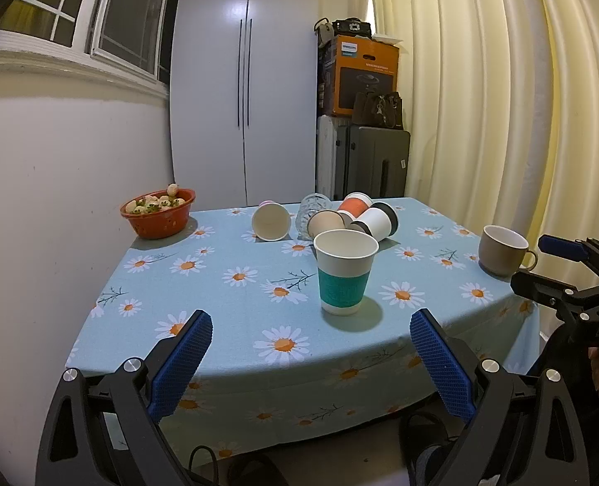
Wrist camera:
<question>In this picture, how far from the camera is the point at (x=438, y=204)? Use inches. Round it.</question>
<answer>approximately 48 inches</answer>
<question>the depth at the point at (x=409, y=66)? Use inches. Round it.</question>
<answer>approximately 46 inches</answer>
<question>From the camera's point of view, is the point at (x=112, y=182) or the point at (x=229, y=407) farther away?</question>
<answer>the point at (x=112, y=182)</answer>
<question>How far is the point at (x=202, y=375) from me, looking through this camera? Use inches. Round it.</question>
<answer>approximately 9 inches</answer>
